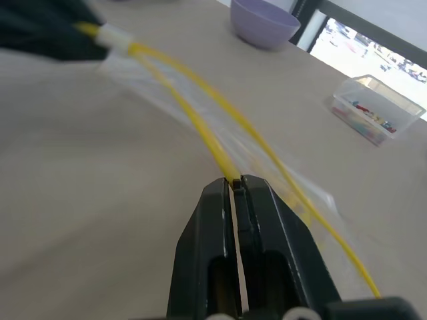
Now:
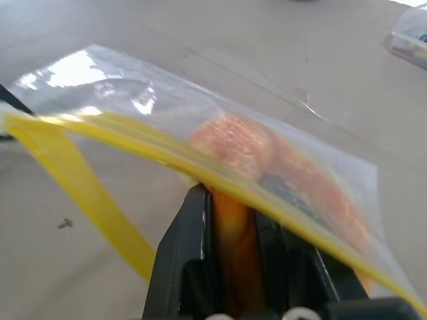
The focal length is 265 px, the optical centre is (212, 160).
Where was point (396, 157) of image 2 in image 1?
[338, 212]
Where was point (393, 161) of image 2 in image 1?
[336, 216]
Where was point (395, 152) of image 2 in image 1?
[338, 207]
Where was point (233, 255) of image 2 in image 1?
moved
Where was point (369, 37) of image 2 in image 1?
[314, 94]
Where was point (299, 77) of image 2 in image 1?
[256, 123]
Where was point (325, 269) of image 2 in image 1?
on the gripper
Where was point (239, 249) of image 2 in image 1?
moved
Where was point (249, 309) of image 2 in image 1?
on the gripper
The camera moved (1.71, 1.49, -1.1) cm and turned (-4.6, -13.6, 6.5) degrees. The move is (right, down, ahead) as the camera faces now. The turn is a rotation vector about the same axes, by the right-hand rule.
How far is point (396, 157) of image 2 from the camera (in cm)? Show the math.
In image 1: (338, 212)
Lens distortion: small
Corrected for the turn = (338, 212) rotated by (4.6, 13.6, -6.5) degrees = (430, 176)
Parallax in x = 430 - 396 = 34 px
Pixels from centre = 430 - 212 = 218 px
Depth = (focal length * move right - pixels from centre * move ahead) / parallax = (265 * 1.71 - 218 * (-1.1)) / 34 = (453.15 - (-239.8)) / 34 = 692.95 / 34 = 20.4 cm
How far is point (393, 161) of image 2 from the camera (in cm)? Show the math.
In image 1: (336, 216)
Lens distortion: small
Corrected for the turn = (336, 216) rotated by (4.6, 13.6, -6.5) degrees = (427, 181)
Parallax in x = 427 - 393 = 34 px
Pixels from centre = 427 - 212 = 215 px
Depth = (focal length * move right - pixels from centre * move ahead) / parallax = (265 * 1.71 - 215 * (-1.1)) / 34 = (453.15 - (-236.5)) / 34 = 689.65 / 34 = 20.3 cm
